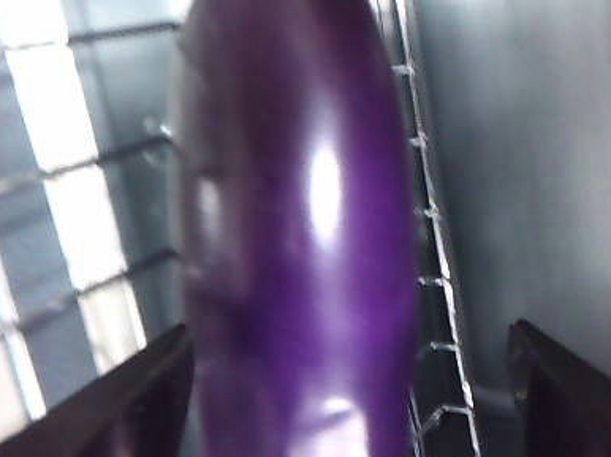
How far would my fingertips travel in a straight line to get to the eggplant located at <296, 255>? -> I estimate 2.3 cm.
